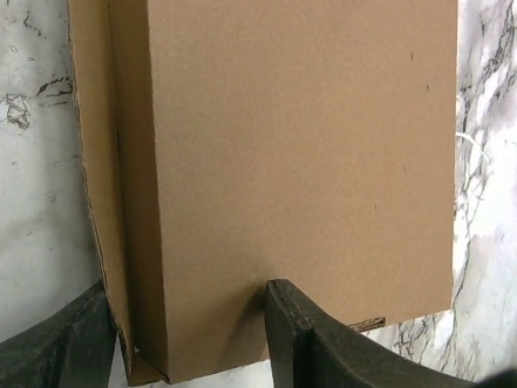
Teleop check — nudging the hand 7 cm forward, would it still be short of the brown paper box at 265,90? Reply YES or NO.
NO

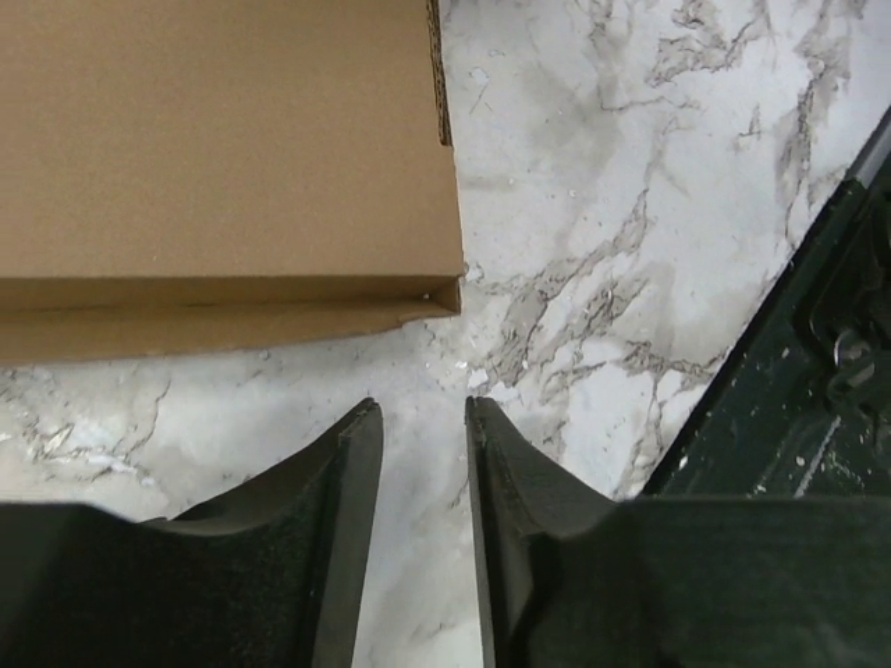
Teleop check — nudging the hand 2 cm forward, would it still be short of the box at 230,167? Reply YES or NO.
YES

